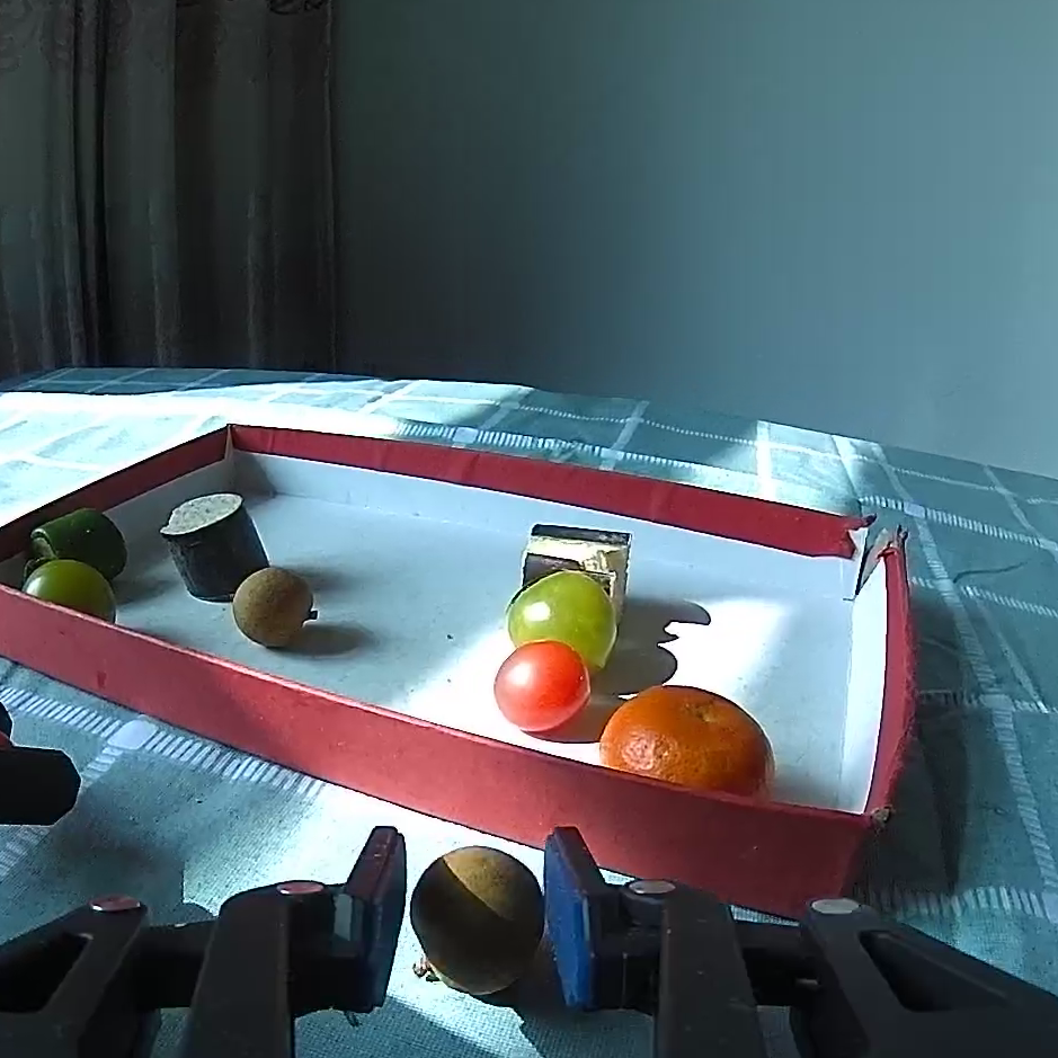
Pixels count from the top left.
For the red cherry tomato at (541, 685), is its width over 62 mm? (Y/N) N
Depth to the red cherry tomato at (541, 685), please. approximately 24 cm
